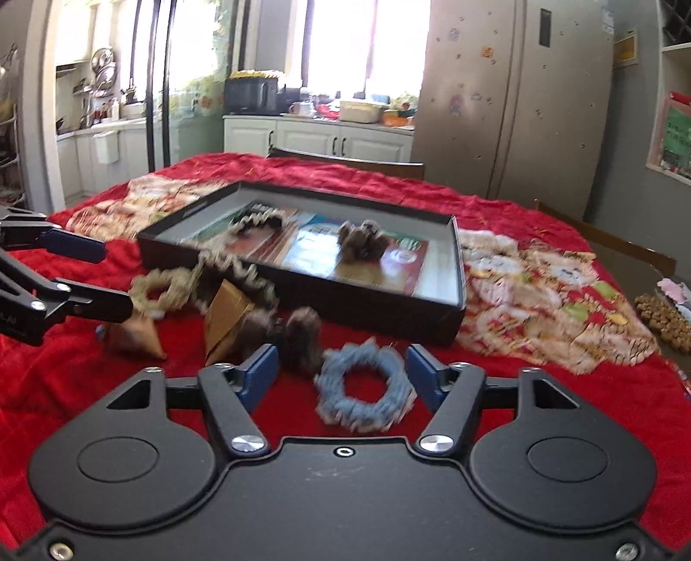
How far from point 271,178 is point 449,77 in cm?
107.7

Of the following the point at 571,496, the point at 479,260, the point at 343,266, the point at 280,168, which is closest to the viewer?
the point at 571,496

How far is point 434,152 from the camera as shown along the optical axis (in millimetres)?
1364

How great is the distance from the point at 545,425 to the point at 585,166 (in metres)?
1.603

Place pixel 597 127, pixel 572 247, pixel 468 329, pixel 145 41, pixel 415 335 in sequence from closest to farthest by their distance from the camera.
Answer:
pixel 415 335 < pixel 468 329 < pixel 572 247 < pixel 597 127 < pixel 145 41

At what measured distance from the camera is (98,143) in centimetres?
215.9

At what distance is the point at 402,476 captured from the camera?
0.047m

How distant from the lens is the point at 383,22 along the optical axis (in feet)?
5.798

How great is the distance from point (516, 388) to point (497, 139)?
4.794ft

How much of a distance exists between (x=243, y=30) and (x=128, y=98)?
1.845 metres

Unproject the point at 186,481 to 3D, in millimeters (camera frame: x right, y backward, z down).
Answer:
(-26, -41, 35)

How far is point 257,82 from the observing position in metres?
1.832

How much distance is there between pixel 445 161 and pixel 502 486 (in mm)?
1498

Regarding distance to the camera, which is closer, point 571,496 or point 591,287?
point 571,496

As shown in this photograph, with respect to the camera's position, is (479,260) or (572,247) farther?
(572,247)

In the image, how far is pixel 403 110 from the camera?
1.790m

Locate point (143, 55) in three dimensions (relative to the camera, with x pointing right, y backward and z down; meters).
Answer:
(-2.242, -2.451, -2.425)

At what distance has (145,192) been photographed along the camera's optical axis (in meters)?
0.510

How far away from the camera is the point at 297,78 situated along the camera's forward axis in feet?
6.862

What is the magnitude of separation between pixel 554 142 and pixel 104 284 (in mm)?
1597

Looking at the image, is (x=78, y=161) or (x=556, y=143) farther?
(x=78, y=161)

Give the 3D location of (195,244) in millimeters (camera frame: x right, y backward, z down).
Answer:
(-172, -344, -32)

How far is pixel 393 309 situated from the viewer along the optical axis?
0.782 ft
